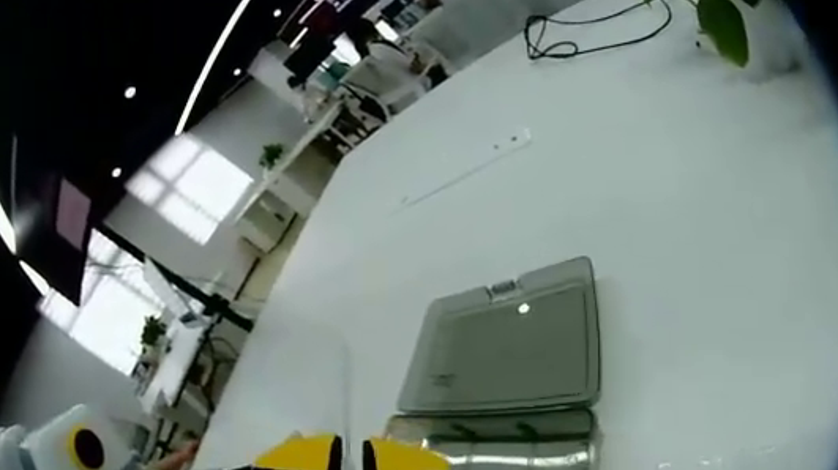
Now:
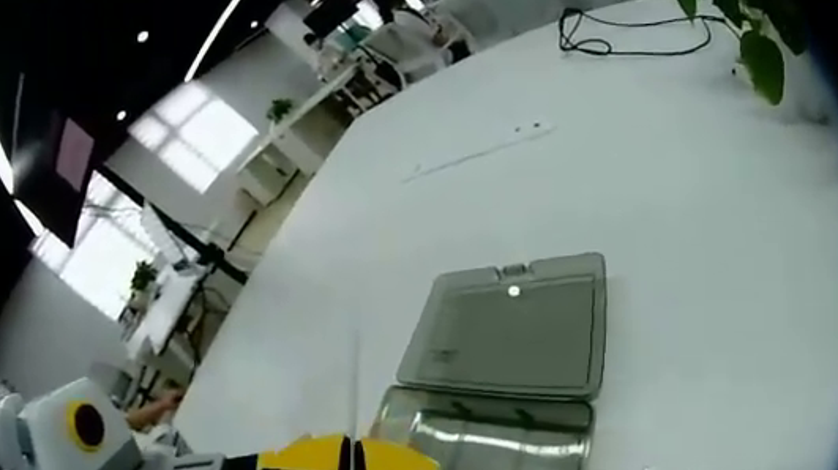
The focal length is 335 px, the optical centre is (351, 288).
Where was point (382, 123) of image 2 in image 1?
[370, 157]
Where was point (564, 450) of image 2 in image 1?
[572, 458]
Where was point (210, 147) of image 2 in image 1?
[207, 198]
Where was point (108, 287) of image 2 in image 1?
[118, 344]
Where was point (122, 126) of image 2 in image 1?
[118, 183]
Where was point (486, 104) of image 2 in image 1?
[465, 126]
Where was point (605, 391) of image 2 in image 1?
[604, 396]
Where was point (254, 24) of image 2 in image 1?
[237, 72]
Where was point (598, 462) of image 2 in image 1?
[607, 466]
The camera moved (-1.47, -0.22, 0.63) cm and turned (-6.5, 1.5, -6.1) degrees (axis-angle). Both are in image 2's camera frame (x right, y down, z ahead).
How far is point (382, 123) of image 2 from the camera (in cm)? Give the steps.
Same point in image 1: (370, 157)
Lens distortion: too large to triangulate
Depth: about 89.8 cm
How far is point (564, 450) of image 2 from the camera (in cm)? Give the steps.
Same point in image 1: (572, 458)
Lens distortion: too large to triangulate
Depth: about 17.1 cm
